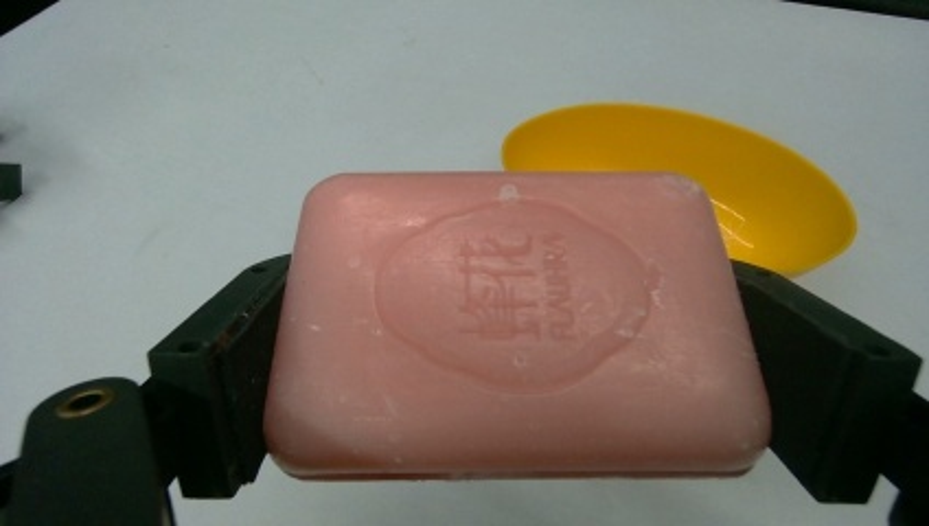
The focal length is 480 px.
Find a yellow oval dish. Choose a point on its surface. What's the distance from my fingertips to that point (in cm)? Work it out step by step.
Where the fingertips would meet: at (501, 290), depth ≈ 11.2 cm
Yellow oval dish: at (785, 213), depth ≈ 18.3 cm
Forward = object depth - fingertip depth = 18.3 - 11.2 = 7.1 cm
Right of the fingertips ≈ 11.6 cm
Down from the fingertips ≈ -2.5 cm
Straight-line distance = √(forward² + right² + down²) = √(7.1² + 11.6² + (-2.5)²) = 13.8 cm
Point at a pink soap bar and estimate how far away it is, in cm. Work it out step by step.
Position in the image: (513, 340)
Opposite edges: (281, 326), (746, 326)
Apparent size = 746 - 281 = 465 px
Real size ≈ 7.1 cm
Depth = focal length · real size / apparent size = 480 · 7.1 / 465 = 7.3 cm
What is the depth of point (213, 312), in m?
0.071
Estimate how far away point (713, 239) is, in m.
0.078
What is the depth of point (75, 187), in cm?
30.6
